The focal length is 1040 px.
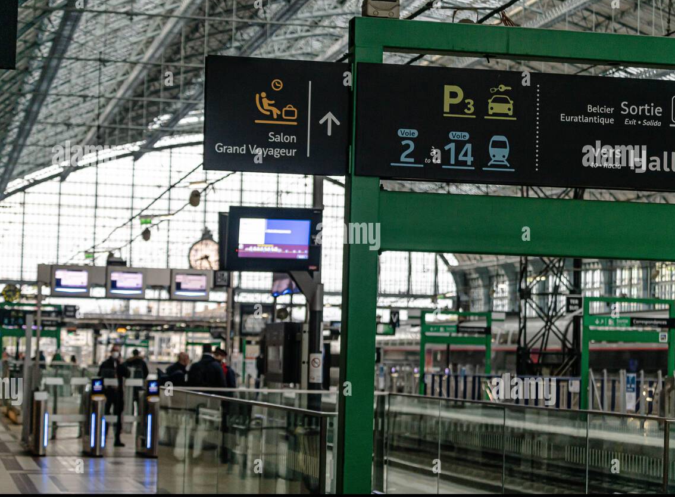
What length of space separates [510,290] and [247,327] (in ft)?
113

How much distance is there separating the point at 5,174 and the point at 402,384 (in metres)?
27.1

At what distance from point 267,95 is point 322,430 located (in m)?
2.13

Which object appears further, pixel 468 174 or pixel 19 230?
pixel 19 230

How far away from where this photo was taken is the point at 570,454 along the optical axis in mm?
7911

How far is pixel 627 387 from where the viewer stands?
1991 centimetres

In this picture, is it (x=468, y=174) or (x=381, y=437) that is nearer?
(x=468, y=174)

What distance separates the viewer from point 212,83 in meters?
6.55

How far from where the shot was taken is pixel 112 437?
731 inches

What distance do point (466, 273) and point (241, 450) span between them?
189 ft

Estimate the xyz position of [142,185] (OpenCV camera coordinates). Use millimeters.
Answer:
(-10791, -3508, 57728)

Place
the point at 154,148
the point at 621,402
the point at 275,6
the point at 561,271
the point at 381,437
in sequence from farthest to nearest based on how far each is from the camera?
1. the point at 154,148
2. the point at 275,6
3. the point at 561,271
4. the point at 621,402
5. the point at 381,437

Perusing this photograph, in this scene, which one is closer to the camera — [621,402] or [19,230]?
[621,402]

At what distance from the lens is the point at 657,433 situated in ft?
22.9

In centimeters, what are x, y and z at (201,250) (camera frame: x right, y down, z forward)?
(-354, 5, 2713)

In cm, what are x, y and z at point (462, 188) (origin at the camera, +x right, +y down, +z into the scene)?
(682, -327, 5686)

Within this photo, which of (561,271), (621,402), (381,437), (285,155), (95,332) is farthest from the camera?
(95,332)

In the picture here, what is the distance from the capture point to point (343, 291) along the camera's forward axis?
677 cm

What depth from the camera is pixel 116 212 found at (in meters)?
57.5

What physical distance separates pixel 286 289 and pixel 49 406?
435cm

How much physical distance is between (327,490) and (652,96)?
3.33 m

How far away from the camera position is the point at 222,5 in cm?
3037

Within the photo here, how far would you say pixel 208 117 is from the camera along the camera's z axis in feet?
21.3
